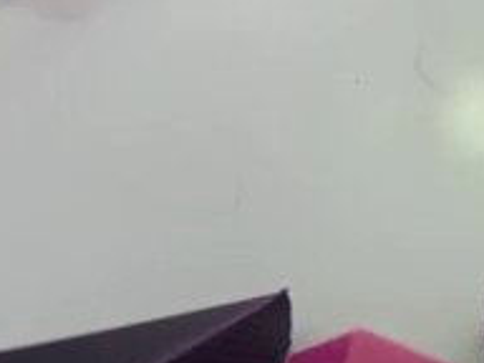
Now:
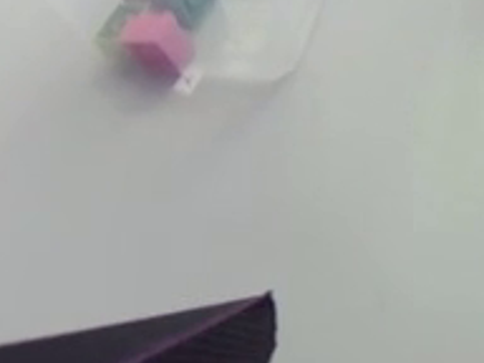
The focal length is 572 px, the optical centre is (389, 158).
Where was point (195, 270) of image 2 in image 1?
[1, 168]
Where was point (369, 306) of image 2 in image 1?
[216, 212]
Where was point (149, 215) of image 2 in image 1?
out of view
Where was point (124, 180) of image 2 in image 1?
out of view
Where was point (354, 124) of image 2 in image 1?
out of view
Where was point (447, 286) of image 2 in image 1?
[342, 185]
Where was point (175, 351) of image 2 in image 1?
on the gripper
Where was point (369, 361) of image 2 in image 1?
[203, 297]
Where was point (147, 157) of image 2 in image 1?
out of view
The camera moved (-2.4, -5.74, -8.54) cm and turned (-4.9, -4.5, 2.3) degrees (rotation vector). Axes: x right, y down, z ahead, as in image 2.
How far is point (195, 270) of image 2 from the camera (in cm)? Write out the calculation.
Match in image 1: (1, 168)
Lens distortion: too large to triangulate
Estimated depth ≈ 25.0 cm
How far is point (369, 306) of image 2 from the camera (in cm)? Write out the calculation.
Match in image 1: (216, 212)
Lens distortion: too large to triangulate
Estimated depth ≈ 23.0 cm
